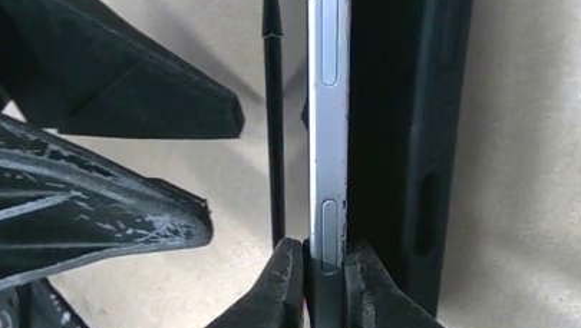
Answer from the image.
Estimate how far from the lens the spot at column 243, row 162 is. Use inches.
Approximately 9 in.

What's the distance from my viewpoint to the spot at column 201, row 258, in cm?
It's 26 cm away.

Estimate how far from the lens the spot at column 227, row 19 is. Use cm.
Maybe 21 cm.

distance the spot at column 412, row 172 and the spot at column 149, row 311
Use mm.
Approximately 199 mm.

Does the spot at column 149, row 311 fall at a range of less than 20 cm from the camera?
no

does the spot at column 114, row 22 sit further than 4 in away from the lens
yes

